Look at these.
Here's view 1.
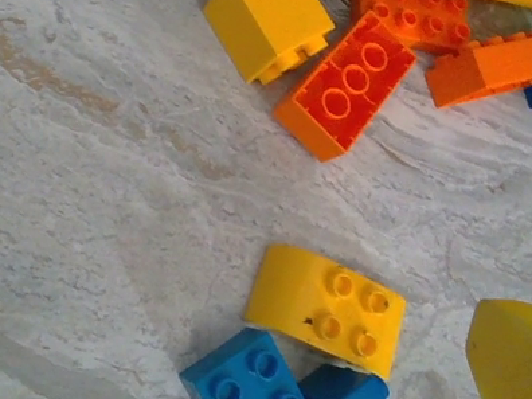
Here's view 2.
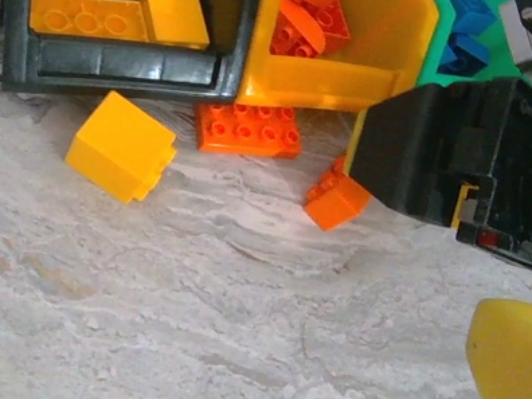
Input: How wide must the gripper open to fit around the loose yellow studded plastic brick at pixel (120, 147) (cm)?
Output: Roughly 4.3 centimeters
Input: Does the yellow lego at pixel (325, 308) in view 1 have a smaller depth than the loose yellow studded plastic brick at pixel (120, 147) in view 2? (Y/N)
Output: Y
